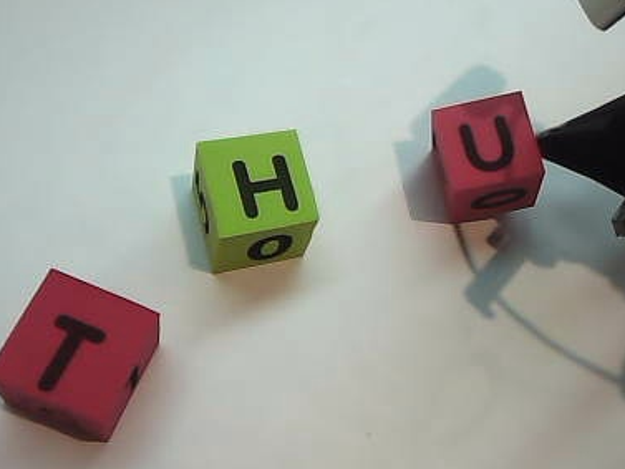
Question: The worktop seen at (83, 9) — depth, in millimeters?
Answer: 445

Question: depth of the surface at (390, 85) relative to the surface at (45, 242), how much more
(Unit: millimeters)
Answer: 77

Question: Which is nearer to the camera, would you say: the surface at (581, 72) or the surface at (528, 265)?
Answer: surface at (528, 265)

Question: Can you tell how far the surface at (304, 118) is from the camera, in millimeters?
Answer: 444

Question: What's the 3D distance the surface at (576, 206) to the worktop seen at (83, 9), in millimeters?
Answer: 316

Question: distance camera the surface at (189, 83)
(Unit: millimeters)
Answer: 438

